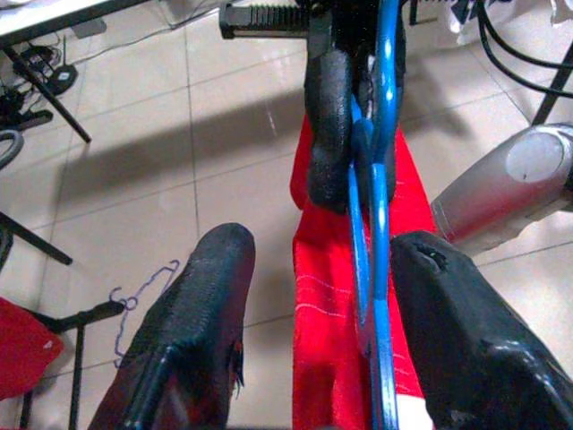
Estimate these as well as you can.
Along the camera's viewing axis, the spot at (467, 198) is 40.8 centimetres out.
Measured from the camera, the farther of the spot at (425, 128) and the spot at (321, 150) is the spot at (425, 128).
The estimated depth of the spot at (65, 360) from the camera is 99.3 centimetres.
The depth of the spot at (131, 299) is 104.7 centimetres.
